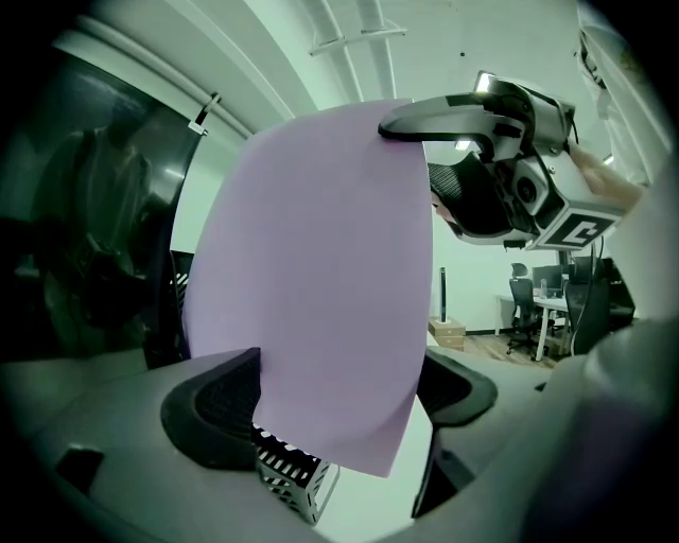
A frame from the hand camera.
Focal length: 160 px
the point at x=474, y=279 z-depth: 2248 millimeters
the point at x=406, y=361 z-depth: 77 millimeters
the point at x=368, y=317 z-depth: 89 millimeters
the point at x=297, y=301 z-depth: 100 millimeters
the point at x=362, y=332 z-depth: 87 millimeters
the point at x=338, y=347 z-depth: 88 millimeters
